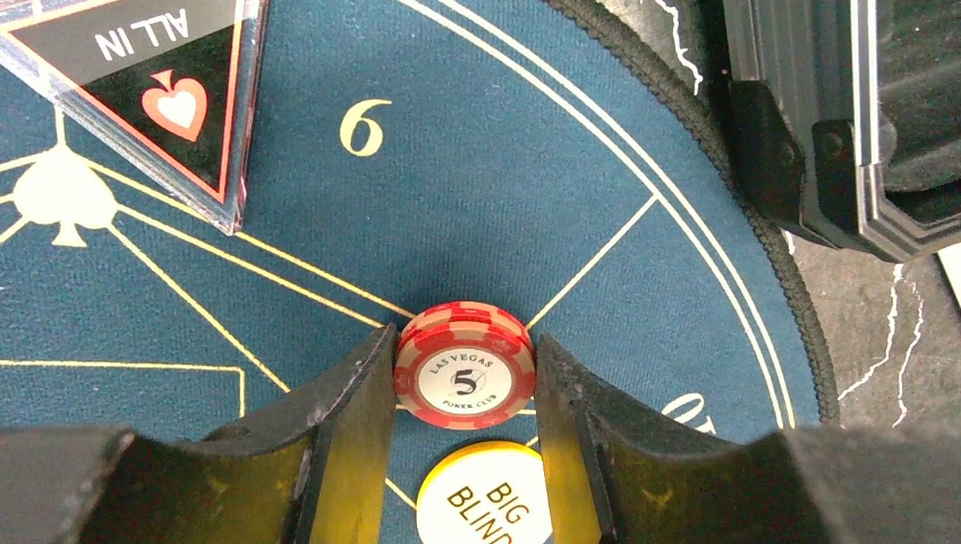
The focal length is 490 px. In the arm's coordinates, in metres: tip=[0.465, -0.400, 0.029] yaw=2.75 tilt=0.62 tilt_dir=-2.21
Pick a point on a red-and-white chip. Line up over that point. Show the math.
Red-and-white chip: at (465, 362)
Where the gripper would land: (463, 334)
Gap right in the picture ≈ -0.002 m
Gap up in the picture ≈ -0.002 m
Picture right, in the arm's axes = (cos(yaw), sin(yaw)) = (cos(2.75), sin(2.75)) = (-0.924, 0.382)
Picture up, in the arm's axes = (-sin(yaw), cos(yaw)) = (-0.382, -0.924)
Move = gap right * picture right + gap up * picture up = -0.002 * (-0.924, 0.382) + (-0.002) * (-0.382, -0.924) = (0.003, 0.001) m
Goal = tip + move = (0.465, -0.400) + (0.003, 0.001) = (0.468, -0.399) m
Length of the move = sqrt(0.003^2 + 0.001^2) = 0.003 m
Lined up to begin with (within 0.02 m)? 0.003 < 0.02, so yes
